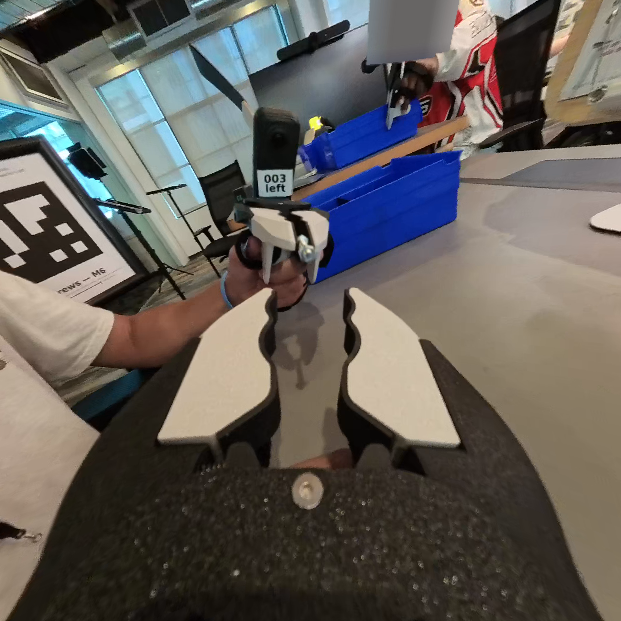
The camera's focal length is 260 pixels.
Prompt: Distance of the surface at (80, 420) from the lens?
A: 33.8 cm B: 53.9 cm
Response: A: 33.8 cm

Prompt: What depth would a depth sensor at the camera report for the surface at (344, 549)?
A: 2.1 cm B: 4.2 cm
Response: B: 4.2 cm

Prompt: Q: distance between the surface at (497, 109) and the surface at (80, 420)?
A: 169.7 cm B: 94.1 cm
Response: A: 169.7 cm

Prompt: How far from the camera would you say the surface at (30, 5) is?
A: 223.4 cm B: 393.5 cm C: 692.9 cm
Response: A: 223.4 cm

